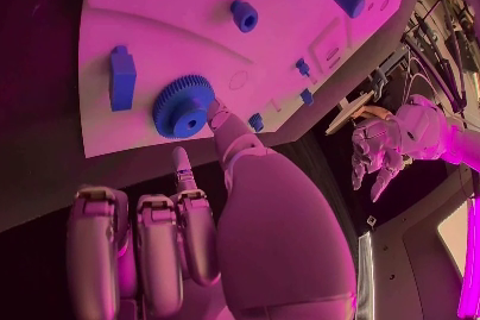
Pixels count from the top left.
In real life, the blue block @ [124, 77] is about 1.2 in long.
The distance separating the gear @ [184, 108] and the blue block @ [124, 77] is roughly 2.5 in.
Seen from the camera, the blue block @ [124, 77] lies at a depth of 2.6 in.
